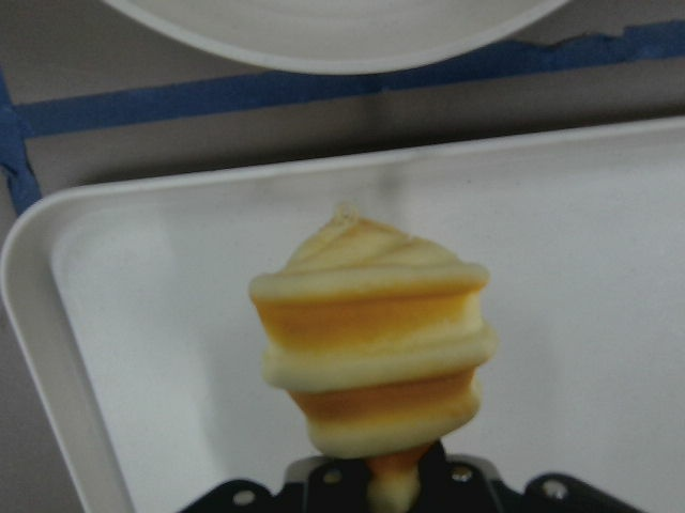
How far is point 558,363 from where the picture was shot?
0.586ft

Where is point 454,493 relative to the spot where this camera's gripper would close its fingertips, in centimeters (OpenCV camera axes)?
(1.2, -0.8, -5.2)

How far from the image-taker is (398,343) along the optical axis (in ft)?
0.349

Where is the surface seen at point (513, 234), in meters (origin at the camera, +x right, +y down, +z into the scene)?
(0.054, -0.006, 0.162)

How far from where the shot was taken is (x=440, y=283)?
10.7 centimetres

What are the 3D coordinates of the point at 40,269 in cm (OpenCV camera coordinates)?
(-10.0, 0.5, 16.0)

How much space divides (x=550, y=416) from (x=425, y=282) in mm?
114

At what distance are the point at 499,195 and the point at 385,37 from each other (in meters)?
0.061

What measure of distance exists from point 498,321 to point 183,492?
140 mm

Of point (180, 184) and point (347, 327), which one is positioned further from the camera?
point (180, 184)

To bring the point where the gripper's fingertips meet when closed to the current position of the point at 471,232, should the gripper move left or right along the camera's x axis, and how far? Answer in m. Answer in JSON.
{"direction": "right", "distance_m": 0.029}

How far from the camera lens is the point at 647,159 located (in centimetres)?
15.4

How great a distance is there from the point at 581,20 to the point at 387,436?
0.416 feet

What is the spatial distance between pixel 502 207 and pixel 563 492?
86mm

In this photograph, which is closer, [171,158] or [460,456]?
[460,456]

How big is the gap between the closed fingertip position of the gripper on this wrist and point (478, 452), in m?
0.054

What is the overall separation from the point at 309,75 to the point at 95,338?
0.379ft

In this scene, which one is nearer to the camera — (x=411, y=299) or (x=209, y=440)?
(x=411, y=299)

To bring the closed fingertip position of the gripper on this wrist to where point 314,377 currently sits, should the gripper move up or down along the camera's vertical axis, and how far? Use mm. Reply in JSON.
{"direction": "up", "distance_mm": 33}

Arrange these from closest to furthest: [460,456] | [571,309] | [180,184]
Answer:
[460,456] < [180,184] < [571,309]

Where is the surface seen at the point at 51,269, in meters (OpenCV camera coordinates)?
(-0.098, 0.006, 0.163)

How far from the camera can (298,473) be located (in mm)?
119

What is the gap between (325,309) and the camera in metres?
0.104

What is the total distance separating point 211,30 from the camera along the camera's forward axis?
0.119 meters

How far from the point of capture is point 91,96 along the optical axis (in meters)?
0.147

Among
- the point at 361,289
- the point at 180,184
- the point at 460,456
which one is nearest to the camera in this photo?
the point at 361,289

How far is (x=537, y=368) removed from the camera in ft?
0.588
